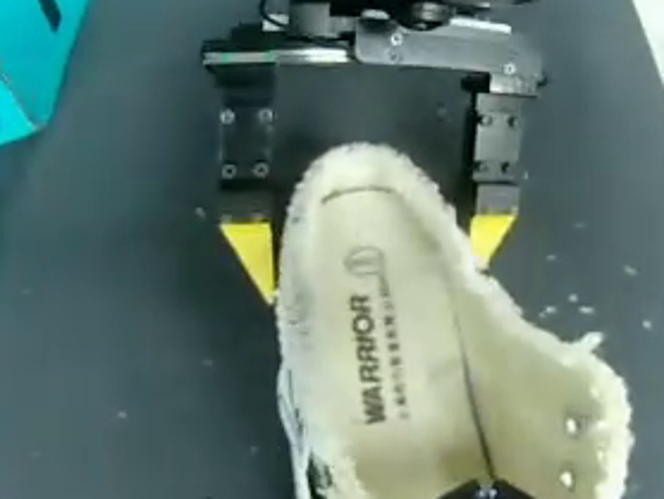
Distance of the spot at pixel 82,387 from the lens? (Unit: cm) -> Around 21.0 cm
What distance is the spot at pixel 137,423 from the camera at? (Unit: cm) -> Around 20.7 cm
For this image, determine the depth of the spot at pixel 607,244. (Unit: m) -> Around 0.246 m
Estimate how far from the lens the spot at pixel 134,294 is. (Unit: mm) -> Around 225 mm
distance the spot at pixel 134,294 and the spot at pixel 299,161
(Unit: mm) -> Around 101 mm
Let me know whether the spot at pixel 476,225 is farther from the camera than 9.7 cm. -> Yes
